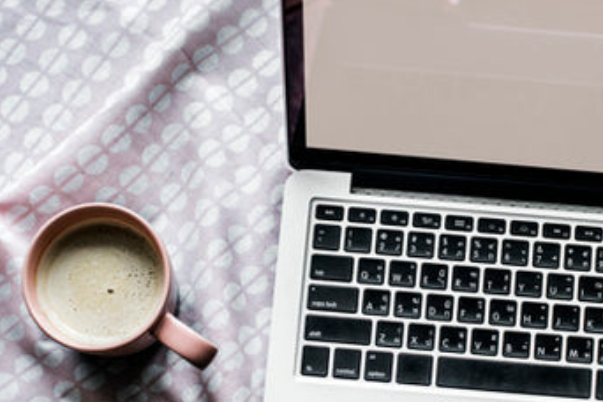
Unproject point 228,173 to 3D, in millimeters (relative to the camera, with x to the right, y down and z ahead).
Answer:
(-55, -21, 770)

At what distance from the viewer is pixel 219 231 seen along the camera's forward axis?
761 mm

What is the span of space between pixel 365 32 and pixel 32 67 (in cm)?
29

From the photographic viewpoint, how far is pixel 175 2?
2.61ft

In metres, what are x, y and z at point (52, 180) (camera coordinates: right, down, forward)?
(-0.19, -0.01, 0.77)

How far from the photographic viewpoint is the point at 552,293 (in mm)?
694

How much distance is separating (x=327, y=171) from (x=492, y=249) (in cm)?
13

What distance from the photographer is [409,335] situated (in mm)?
695

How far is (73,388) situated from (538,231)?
356 mm

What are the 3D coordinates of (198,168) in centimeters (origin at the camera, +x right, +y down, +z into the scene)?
(-8, -2, 77)

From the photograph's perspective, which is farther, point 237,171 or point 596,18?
point 237,171

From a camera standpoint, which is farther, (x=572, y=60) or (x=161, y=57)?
(x=161, y=57)

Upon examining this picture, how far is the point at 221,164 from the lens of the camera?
0.77 metres

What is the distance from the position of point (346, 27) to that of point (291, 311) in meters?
0.20

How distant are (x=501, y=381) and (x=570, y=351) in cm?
5

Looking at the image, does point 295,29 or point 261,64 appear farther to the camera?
point 261,64

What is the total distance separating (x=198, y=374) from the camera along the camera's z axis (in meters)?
0.74

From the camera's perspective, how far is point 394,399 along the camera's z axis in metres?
0.69

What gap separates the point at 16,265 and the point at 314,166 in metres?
0.24

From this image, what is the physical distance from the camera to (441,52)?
647 millimetres

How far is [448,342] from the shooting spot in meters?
0.69
